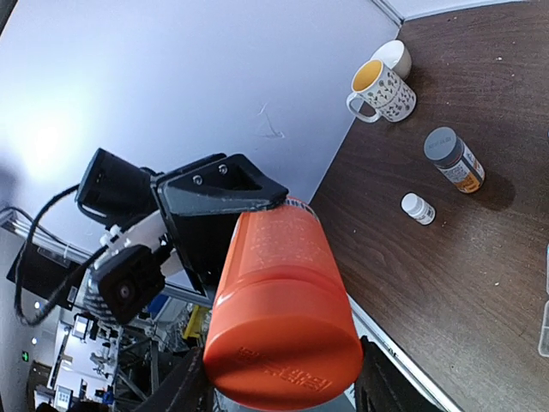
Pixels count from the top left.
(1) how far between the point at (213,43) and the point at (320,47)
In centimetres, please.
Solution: 28.3 cm
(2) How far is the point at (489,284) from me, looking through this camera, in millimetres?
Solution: 302 mm
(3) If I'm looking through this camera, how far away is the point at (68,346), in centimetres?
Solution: 280.8 cm
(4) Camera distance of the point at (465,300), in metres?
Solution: 0.323 m
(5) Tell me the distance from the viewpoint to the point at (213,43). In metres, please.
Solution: 0.606 m
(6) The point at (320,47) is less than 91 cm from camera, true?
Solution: yes
